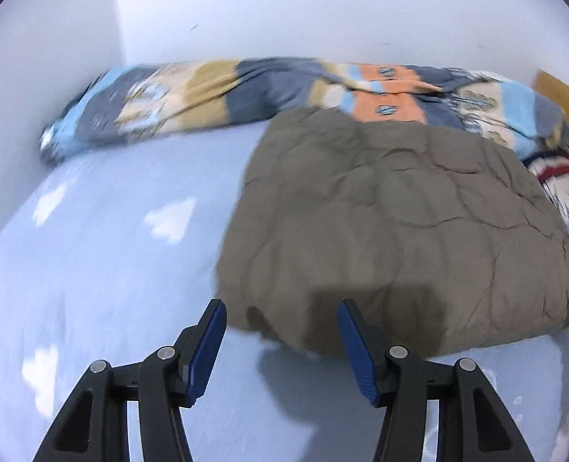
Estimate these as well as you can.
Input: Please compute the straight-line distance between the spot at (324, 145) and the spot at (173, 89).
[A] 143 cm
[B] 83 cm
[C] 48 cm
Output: C
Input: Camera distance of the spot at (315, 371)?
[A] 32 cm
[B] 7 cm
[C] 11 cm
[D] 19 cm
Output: D
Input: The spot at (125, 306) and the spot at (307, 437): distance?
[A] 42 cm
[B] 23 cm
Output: B
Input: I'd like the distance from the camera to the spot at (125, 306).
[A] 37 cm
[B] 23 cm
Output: B
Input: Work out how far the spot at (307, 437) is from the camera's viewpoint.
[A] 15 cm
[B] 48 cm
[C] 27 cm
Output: A
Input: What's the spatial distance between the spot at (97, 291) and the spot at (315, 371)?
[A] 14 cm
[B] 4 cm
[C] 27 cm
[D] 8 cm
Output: C
